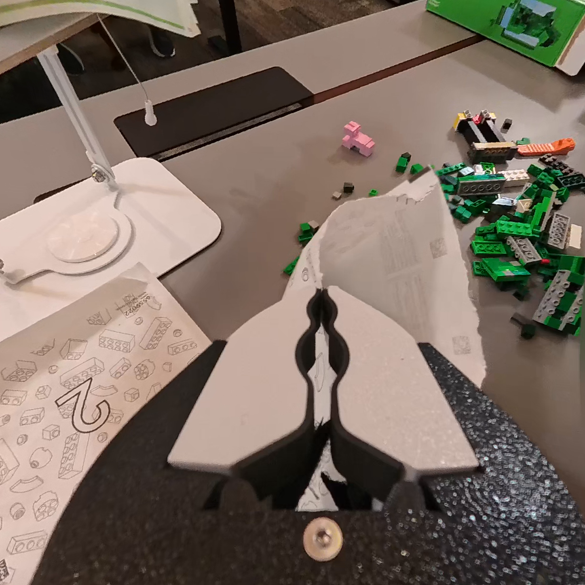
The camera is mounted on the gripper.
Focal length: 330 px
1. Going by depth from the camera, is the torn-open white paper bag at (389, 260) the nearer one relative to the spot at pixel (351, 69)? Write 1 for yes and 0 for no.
1
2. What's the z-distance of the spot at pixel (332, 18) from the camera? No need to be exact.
2272 mm.
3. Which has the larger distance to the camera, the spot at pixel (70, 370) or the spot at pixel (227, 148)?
The spot at pixel (227, 148).
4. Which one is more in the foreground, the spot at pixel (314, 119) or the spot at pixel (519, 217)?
The spot at pixel (519, 217).
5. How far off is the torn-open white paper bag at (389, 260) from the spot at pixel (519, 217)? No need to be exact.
280 mm.
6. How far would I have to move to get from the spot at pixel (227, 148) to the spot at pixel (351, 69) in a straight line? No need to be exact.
254 mm.
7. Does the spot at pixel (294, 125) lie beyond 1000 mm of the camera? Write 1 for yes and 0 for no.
0
